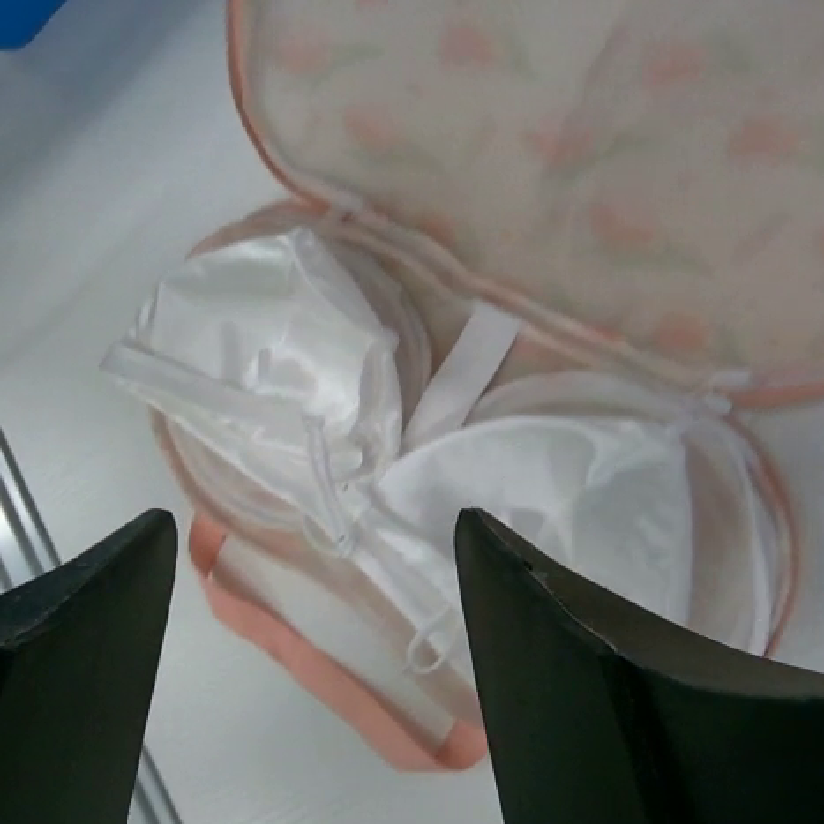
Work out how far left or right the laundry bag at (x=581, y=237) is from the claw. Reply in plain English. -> Should be 116 mm right.
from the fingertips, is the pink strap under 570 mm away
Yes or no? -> Yes.
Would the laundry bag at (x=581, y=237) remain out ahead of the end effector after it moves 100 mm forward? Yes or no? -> Yes.
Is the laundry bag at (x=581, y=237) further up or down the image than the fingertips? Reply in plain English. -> The laundry bag at (x=581, y=237) is further up in the image.
